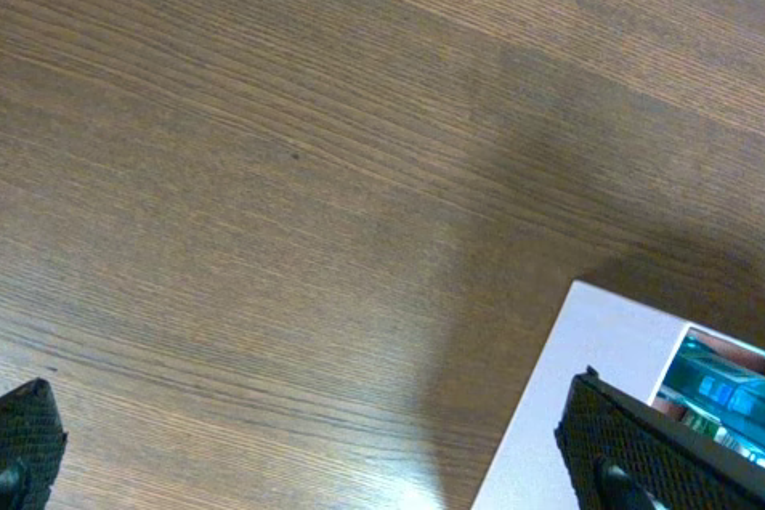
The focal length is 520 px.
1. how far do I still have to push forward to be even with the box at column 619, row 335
0.150 m
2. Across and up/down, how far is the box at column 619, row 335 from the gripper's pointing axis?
right by 0.162 m, then down by 0.103 m
